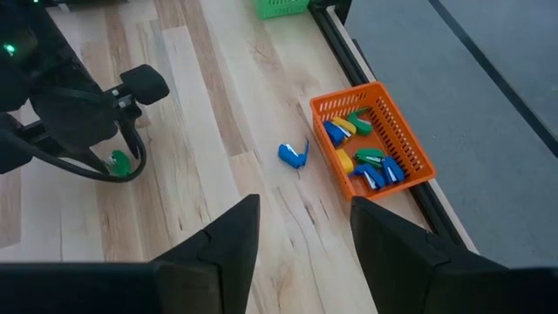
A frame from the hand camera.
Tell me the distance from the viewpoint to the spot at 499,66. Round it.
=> about 66 inches
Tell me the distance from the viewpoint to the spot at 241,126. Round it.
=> about 17 inches
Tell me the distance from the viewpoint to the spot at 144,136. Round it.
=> about 16 inches
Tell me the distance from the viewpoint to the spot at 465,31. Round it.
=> about 71 inches
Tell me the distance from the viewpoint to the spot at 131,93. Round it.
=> about 13 inches
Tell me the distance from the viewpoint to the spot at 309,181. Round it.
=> about 15 inches
